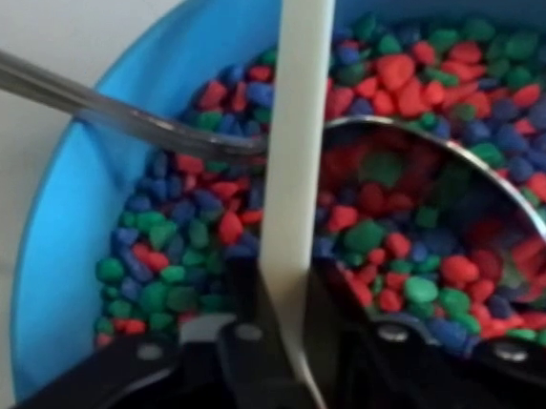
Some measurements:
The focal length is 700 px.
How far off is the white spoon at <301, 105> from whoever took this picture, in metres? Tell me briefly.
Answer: From the lens, the white spoon at <301, 105> is about 0.149 meters away.
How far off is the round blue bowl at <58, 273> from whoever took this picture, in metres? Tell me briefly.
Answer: From the lens, the round blue bowl at <58, 273> is about 0.162 meters away.
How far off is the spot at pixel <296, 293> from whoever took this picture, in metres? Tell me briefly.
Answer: From the lens, the spot at pixel <296, 293> is about 0.155 meters away.
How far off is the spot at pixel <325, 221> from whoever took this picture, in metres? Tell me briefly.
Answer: From the lens, the spot at pixel <325, 221> is about 0.177 meters away.
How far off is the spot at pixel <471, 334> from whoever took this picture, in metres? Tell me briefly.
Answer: From the lens, the spot at pixel <471, 334> is about 0.171 meters away.
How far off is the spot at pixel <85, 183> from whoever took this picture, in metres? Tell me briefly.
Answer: From the lens, the spot at pixel <85, 183> is about 0.164 meters away.
